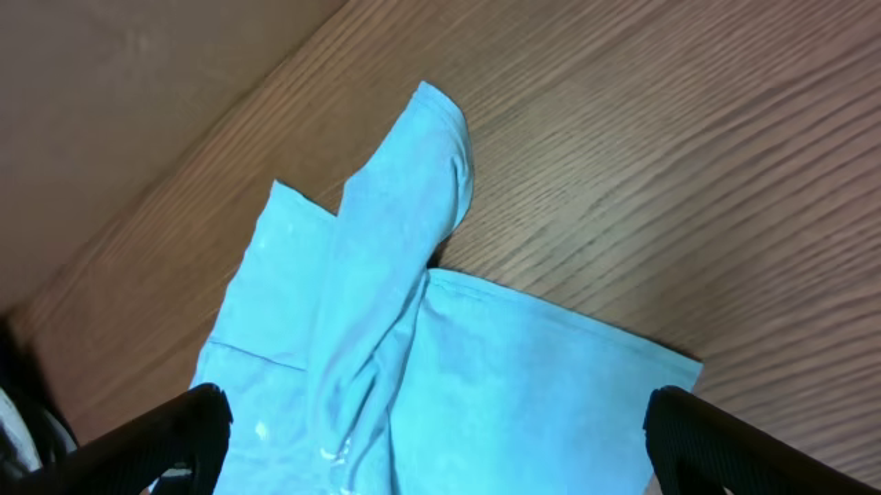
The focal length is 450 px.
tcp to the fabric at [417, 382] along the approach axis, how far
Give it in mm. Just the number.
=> 203
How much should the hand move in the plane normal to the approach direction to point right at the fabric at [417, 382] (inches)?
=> 0.6 to the left, 6.8 down
